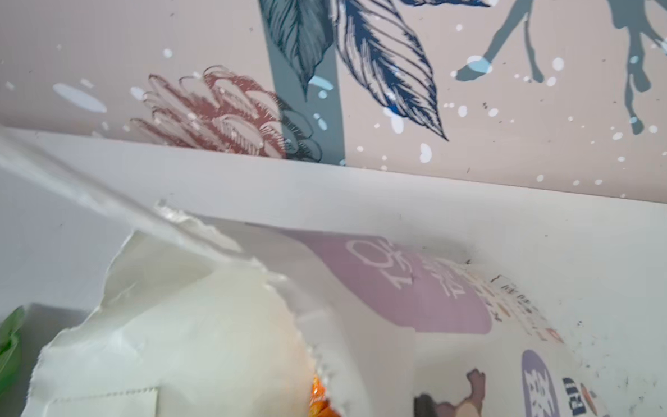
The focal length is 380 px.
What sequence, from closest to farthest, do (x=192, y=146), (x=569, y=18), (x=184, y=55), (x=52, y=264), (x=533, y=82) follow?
1. (x=569, y=18)
2. (x=533, y=82)
3. (x=52, y=264)
4. (x=184, y=55)
5. (x=192, y=146)

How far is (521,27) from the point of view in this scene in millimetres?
369

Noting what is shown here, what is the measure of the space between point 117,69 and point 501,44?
1.581 ft

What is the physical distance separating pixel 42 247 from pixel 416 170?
44.0cm

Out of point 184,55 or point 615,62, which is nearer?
point 615,62

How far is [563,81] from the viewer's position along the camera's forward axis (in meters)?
0.390

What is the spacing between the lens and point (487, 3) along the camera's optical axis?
365 mm

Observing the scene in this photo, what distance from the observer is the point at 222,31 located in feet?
1.550

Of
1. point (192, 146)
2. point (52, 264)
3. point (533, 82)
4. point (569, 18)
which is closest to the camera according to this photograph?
point (569, 18)

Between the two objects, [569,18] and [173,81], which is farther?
[173,81]

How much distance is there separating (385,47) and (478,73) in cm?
11.2

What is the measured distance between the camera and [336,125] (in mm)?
516

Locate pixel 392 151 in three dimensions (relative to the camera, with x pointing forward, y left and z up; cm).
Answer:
(51.8, -8.4, 7.5)

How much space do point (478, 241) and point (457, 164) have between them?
120 mm

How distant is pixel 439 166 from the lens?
0.513m

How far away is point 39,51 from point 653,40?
2.395 feet

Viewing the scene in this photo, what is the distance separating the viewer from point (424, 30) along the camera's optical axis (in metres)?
0.404

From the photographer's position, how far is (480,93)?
430mm

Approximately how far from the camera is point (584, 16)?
342 millimetres

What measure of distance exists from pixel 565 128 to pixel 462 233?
7.16 inches

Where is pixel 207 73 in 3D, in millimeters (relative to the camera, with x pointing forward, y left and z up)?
(515, 152, 160)

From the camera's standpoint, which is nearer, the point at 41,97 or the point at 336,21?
the point at 336,21

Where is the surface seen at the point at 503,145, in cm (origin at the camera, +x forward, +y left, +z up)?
(46.6, -22.6, 7.8)
